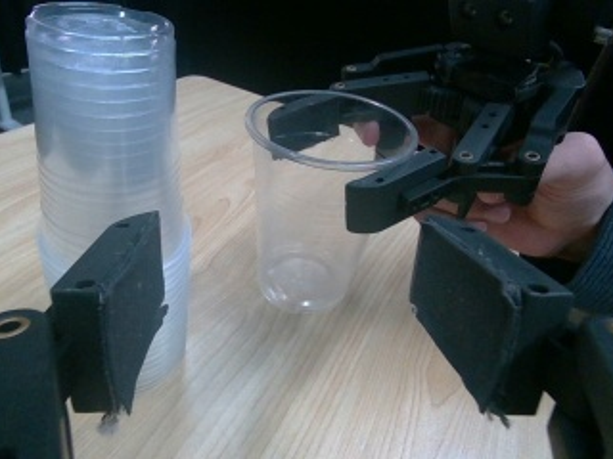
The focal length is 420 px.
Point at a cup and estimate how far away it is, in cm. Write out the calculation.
Position in the image: (328, 136)
Endpoints: (328, 90), (344, 296)
Span in pixels = √((344 - 328)² + (296 - 90)²) = 207 px
Actual span ≈ 10.2 cm
Depth = focal length × actual span / span in pixels = 420 × 10.2 / 207 = 20.7 cm
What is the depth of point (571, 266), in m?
0.269
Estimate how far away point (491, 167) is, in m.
0.160
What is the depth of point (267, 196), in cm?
17.6
